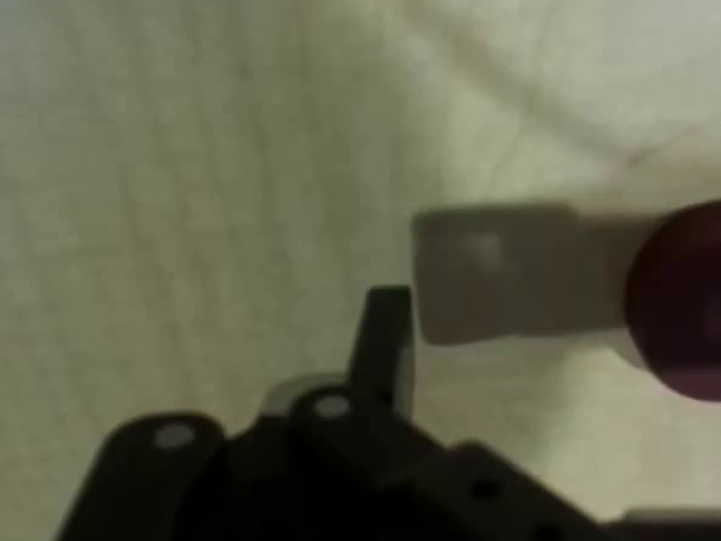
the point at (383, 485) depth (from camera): 9.6 cm
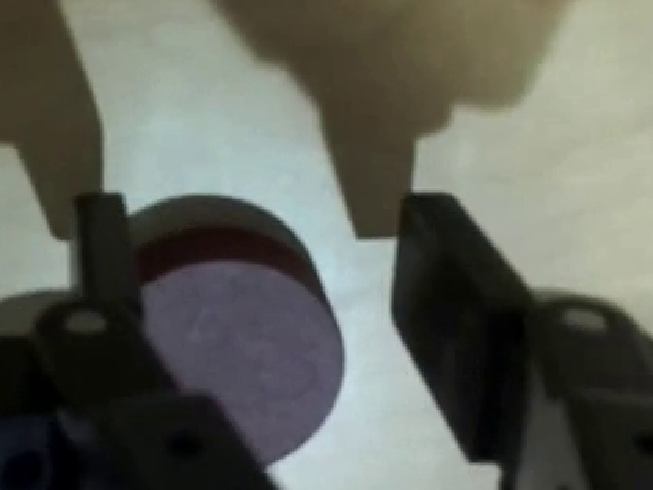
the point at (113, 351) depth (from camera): 12.0 cm
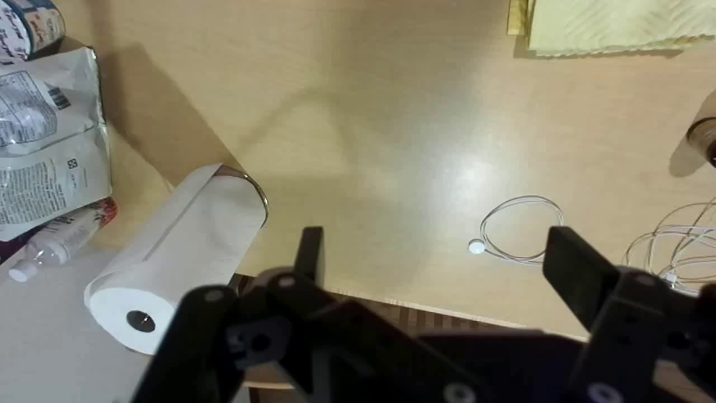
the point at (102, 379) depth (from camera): 85.8 cm
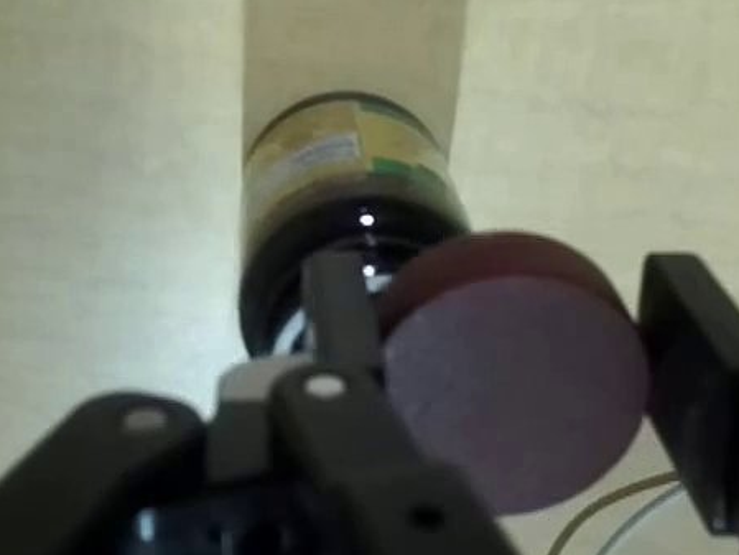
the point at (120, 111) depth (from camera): 26.7 cm
